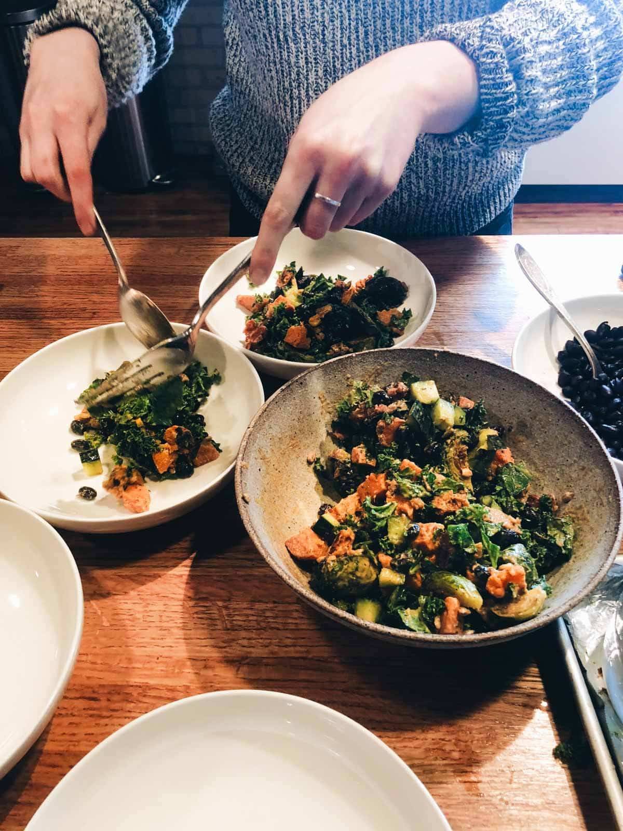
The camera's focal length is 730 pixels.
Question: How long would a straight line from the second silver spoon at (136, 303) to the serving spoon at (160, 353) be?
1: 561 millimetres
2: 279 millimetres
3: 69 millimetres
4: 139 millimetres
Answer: 3: 69 millimetres

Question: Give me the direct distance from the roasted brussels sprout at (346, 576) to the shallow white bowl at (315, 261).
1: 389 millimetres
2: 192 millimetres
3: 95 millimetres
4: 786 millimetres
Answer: 1: 389 millimetres

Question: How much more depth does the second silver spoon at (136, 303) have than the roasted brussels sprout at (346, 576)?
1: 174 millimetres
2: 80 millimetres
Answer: 1: 174 millimetres

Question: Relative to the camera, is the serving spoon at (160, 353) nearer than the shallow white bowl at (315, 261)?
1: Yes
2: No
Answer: 1: Yes

